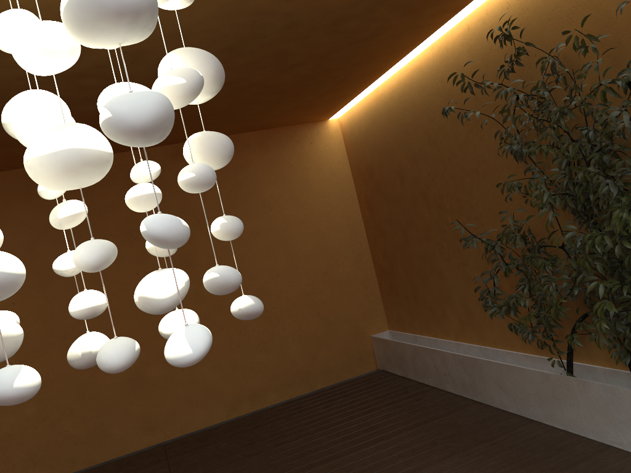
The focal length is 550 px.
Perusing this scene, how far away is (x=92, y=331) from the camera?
17.9ft

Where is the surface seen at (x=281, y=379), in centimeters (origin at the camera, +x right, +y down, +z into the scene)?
(-37, 157, 603)

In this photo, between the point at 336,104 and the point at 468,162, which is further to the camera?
the point at 336,104

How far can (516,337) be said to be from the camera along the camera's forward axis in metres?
4.34

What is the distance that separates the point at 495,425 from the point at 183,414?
10.4 feet

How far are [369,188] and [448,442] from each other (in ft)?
9.97

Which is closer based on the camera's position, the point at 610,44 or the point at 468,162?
the point at 610,44

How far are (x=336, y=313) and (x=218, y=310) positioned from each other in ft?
4.47

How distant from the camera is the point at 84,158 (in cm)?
96

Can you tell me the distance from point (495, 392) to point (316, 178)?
3134mm

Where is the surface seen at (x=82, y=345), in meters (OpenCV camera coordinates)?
(-0.54, 0.25, 1.27)

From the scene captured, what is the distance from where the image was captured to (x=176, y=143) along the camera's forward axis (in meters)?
5.88

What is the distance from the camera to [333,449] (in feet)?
14.1

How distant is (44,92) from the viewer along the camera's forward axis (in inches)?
50.5

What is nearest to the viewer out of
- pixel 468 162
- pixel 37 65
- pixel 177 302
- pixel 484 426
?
pixel 37 65

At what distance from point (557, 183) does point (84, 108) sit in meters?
3.41

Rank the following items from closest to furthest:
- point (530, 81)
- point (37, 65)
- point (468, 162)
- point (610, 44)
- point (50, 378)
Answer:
point (37, 65) < point (610, 44) < point (530, 81) < point (468, 162) < point (50, 378)

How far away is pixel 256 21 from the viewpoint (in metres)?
3.27

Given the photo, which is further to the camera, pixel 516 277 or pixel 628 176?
pixel 516 277

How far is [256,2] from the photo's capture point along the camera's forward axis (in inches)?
119

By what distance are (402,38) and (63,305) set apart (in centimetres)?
402

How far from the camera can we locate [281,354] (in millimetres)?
6056

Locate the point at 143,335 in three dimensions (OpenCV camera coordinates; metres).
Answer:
(-1.77, 1.01, 5.60)
